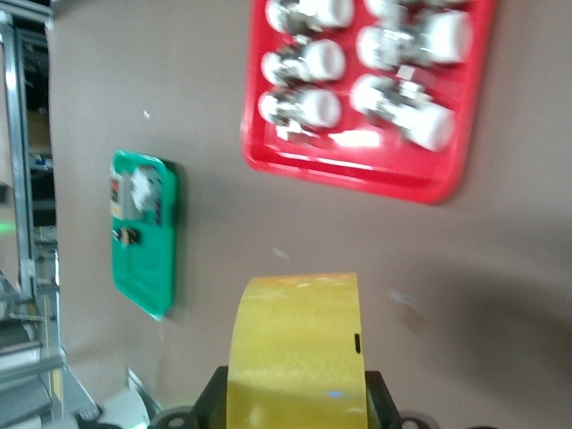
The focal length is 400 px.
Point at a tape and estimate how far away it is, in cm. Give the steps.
Pixel: (296, 387)
Edges: (229, 383), (364, 380)
Span in pixels = sqrt((364 - 229)**2 + (383 - 380)**2) = 135 px
Physical span ~ 4.7 cm
Distance = focal length * physical span / span in pixels = 400 * 4.7 / 135 = 13.9 cm
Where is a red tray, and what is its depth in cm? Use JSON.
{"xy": [357, 155], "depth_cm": 46.8}
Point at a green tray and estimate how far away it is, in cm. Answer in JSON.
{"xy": [144, 264], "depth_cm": 89.3}
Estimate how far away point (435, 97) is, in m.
0.391
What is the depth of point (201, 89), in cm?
68.1
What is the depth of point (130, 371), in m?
1.032
